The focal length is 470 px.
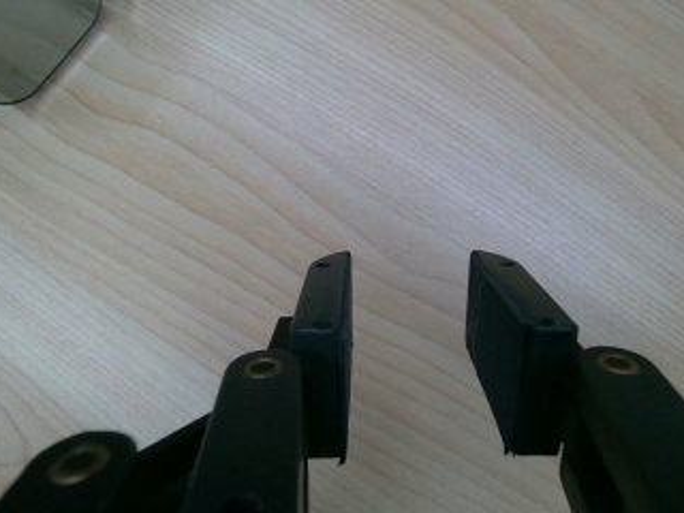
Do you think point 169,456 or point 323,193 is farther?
point 323,193

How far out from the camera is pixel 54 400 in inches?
6.41

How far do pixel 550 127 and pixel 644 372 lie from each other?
0.14m

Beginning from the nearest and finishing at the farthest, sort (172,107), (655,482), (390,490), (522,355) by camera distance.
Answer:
(655,482) < (522,355) < (390,490) < (172,107)

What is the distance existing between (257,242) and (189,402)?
60mm

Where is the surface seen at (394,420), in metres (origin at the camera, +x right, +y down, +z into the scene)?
(0.019, 0.057, 0.161)

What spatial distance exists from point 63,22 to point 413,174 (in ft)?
0.49

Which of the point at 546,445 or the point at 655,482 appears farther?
the point at 546,445

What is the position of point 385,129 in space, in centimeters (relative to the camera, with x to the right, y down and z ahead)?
(1.7, -5.0, 18.0)

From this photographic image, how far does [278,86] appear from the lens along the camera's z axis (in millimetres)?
183

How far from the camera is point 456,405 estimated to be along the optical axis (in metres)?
0.16

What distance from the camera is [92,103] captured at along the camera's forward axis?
18.2 cm

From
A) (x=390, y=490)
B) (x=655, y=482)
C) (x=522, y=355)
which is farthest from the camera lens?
(x=390, y=490)

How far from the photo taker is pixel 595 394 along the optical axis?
0.06 m

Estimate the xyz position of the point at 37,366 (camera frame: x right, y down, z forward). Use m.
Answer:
(-0.104, 0.038, 0.165)

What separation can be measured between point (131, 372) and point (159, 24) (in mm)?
135

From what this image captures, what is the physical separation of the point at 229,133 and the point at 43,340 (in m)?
0.10

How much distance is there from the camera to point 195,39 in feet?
0.61

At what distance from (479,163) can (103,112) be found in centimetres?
14.5

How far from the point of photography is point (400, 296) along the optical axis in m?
0.17

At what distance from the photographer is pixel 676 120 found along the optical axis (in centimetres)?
18.1

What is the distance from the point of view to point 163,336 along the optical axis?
6.55 inches
